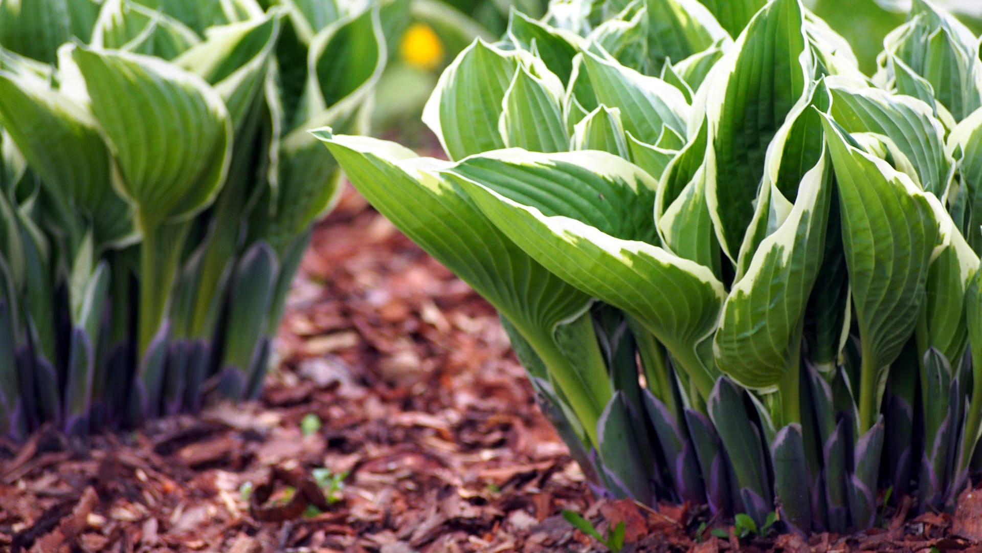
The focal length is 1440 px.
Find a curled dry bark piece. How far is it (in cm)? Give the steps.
Position in the image: (294, 502)
Edge pixels: (248, 506), (319, 486)
Size in the image = √((319 - 248)² + (506 - 486)²) = 74 px
Real size ≈ 4.7 cm
Distance = focal length × real size / size in the image = 1440 × 4.7 / 74 = 91.5 cm
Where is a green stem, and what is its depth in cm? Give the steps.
Position in the image: (157, 275)
Edge pixels: (140, 357), (165, 224)
Size in the image = √((165 - 140)² + (357 - 224)²) = 135 px
Real size ≈ 9.3 cm
Distance = focal length × real size / size in the image = 1440 × 9.3 / 135 = 99.2 cm
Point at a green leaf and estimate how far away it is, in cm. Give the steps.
Position in the image: (881, 258)
Edge pixels: (869, 154), (872, 422)
Size in the image = √((872 - 869)² + (422 - 154)²) = 268 px
Real size ≈ 13.2 cm
Distance = focal length × real size / size in the image = 1440 × 13.2 / 268 = 70.9 cm
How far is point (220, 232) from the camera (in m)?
1.016
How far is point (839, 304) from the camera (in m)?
0.751
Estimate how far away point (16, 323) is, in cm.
97.0
